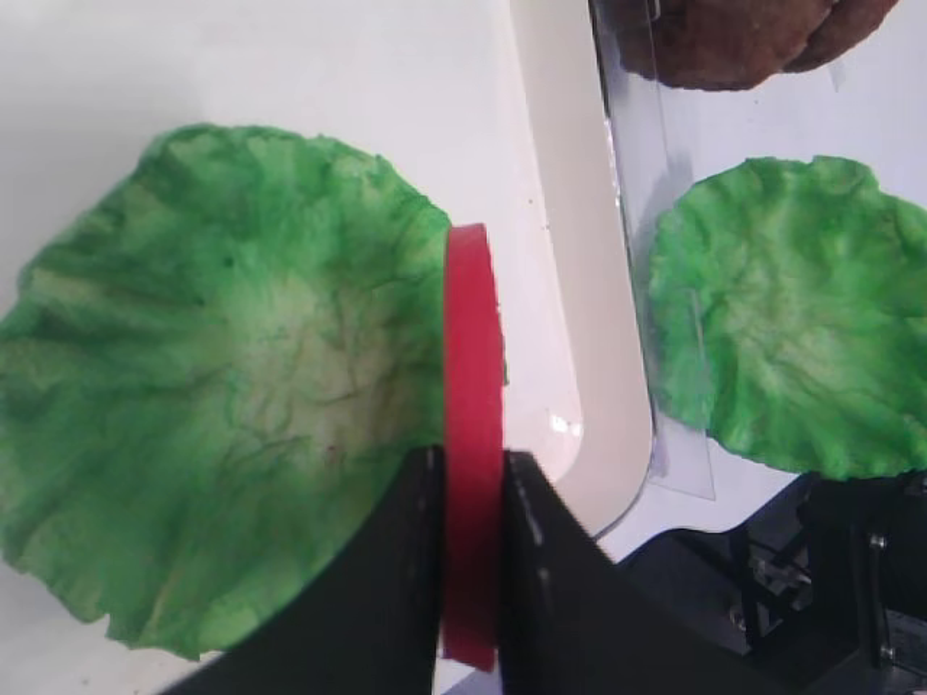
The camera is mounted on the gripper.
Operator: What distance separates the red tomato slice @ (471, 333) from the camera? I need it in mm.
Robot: 106 millimeters.
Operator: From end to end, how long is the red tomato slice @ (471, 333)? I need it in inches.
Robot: 3 inches.
